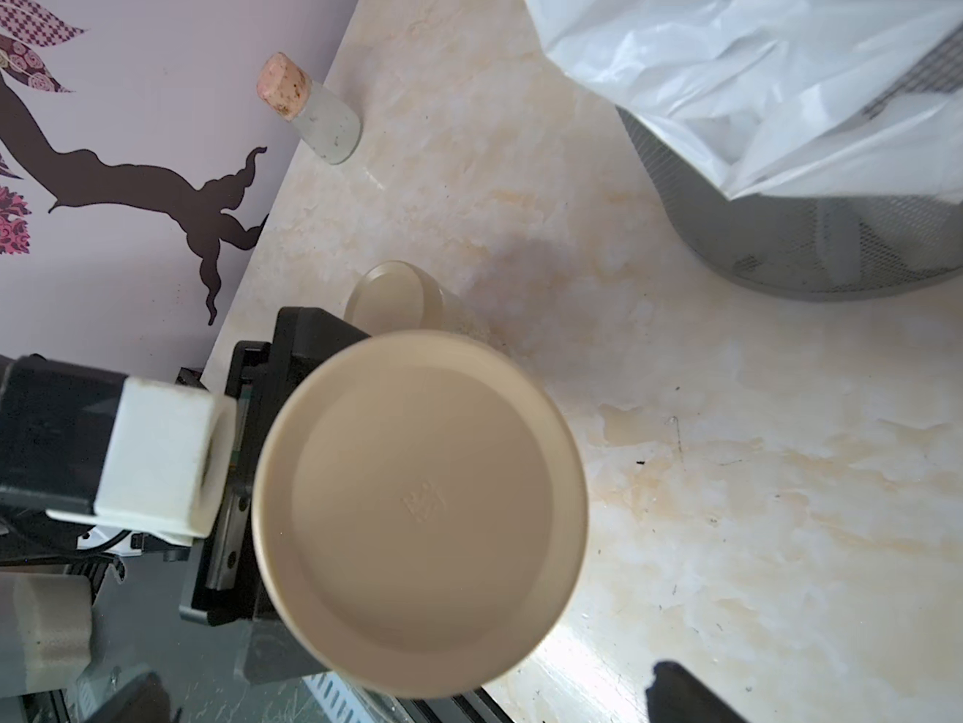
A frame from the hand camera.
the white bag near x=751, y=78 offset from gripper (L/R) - 9 centimetres to the right.
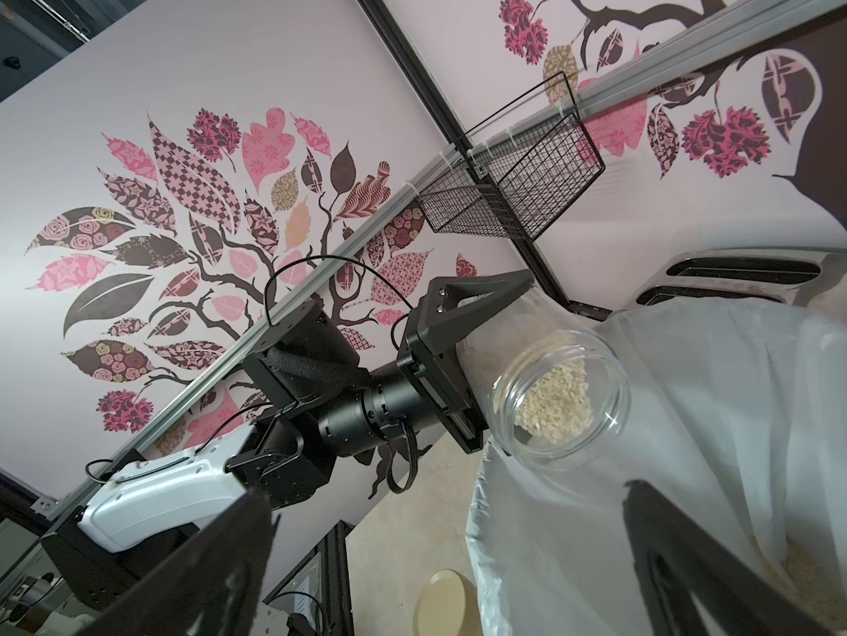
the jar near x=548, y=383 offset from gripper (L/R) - 5 centimetres to the right.
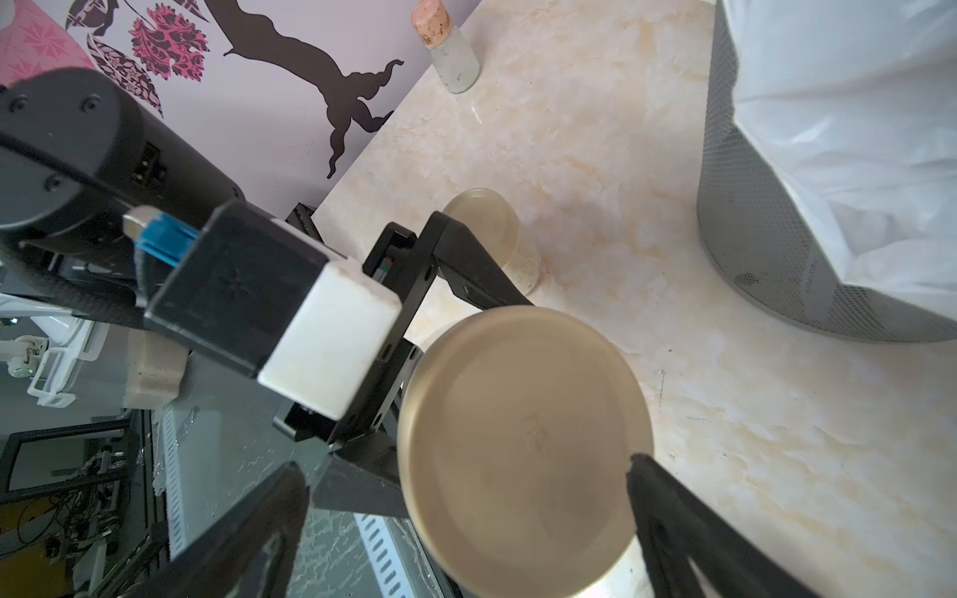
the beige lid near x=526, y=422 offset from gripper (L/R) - 2 centimetres to the right.
